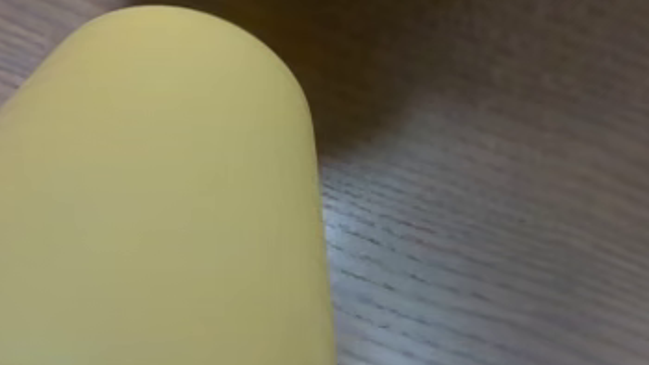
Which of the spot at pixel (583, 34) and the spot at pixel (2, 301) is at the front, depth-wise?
The spot at pixel (2, 301)
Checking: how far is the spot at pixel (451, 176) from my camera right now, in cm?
16.6 centimeters
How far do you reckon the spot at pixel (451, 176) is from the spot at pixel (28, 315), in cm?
12.5 centimeters
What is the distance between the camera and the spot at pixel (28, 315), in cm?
6.1 centimeters
